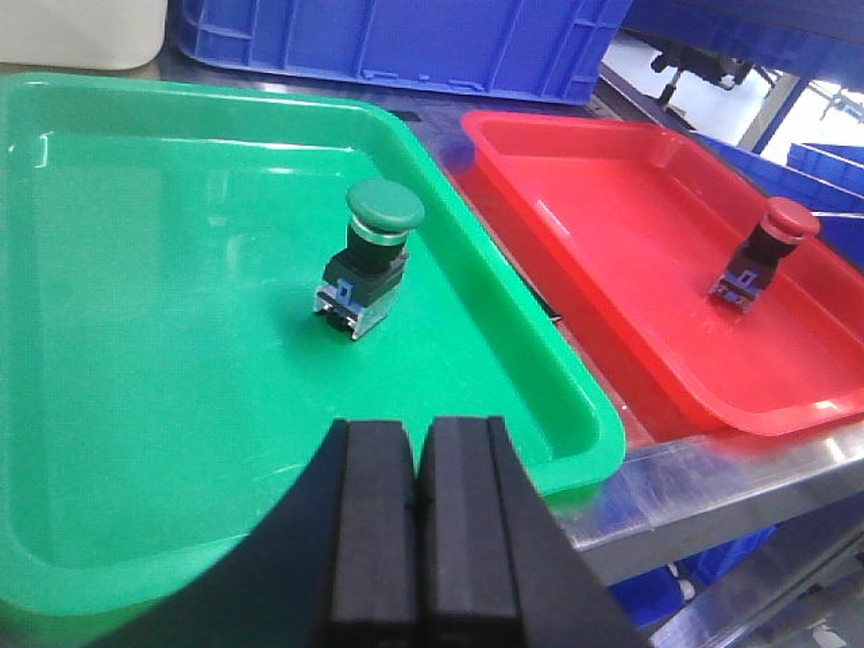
Taking the large blue bin near [500, 47] as the starting point, is the green button up or down in the frame?
(A) down
(B) up
A
So the gripper opens to 20 mm. Is the green button narrow enough for it?
(A) No
(B) Yes
A
The large blue bin near [500, 47] is fixed in place. Closer to the camera or farther from it: which way does the green button have to go to reach it?
(A) farther
(B) closer
A
